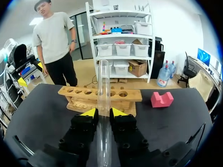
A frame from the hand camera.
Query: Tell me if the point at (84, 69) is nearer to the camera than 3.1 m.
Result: Yep.
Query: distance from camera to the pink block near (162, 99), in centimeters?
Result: 22.6 cm.
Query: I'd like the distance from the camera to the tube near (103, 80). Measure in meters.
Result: 0.107 m.
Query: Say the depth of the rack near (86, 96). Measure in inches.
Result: 7.1 in.
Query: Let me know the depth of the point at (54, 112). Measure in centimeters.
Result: 21.9 cm.
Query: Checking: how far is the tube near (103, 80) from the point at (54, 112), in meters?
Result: 0.264 m.
